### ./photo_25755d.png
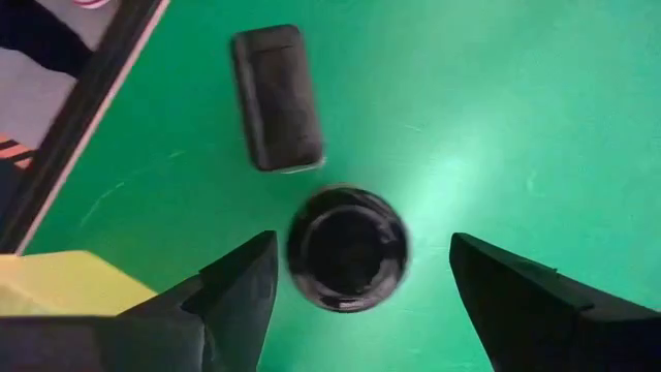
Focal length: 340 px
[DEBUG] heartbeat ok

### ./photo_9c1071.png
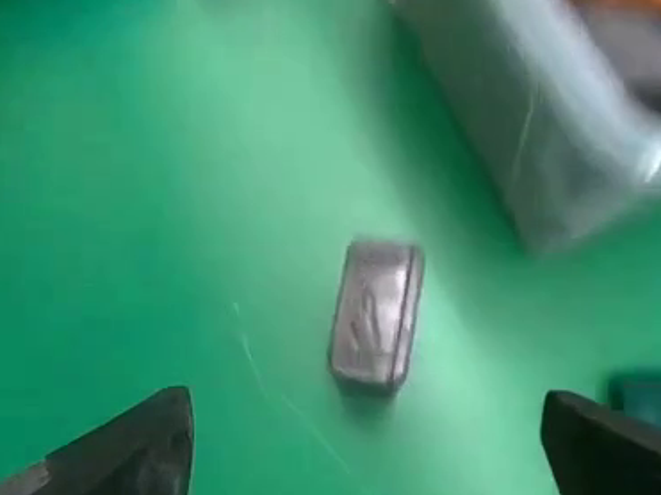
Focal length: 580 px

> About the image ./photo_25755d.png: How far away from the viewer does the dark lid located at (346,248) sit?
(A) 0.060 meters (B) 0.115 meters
(B) 0.115 meters
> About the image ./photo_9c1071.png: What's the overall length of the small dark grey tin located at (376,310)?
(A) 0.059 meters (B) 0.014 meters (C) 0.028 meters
(A) 0.059 meters
